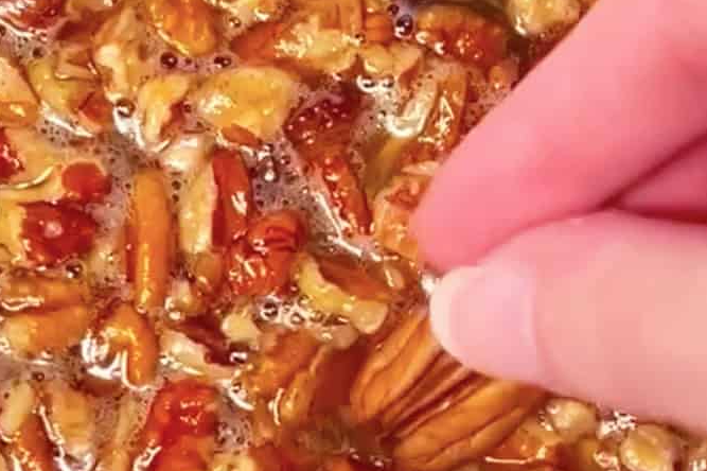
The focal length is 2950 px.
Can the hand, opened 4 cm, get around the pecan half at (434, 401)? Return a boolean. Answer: True
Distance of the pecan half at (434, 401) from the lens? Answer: 36.7 cm
